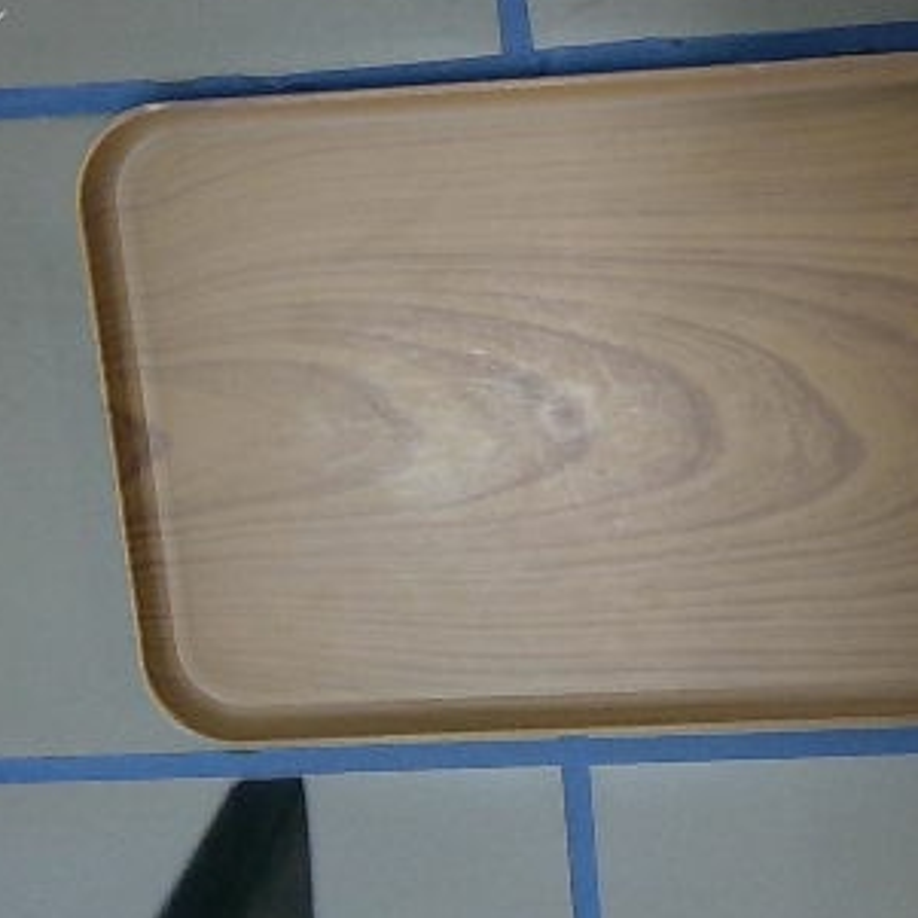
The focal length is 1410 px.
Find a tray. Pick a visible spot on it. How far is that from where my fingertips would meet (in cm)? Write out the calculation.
Where the fingertips would meet: pixel (730, 807), depth: about 16.0 cm
Tray: pixel (556, 404), depth: about 47.0 cm
Ahead = object depth - fingertip depth = 47.0 - 16.0 = 31.0 cm
Right of the fingertips: about -3.5 cm
Down from the fingertips: about -2.1 cm
Total distance = sqrt(ahead^2 + right^2 + down^2) = sqrt(31.0^2 + (-3.5)^2 + (-2.1)^2) = 31.3 cm
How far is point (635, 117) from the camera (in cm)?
45.1
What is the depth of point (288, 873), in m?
0.14
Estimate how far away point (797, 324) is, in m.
0.46
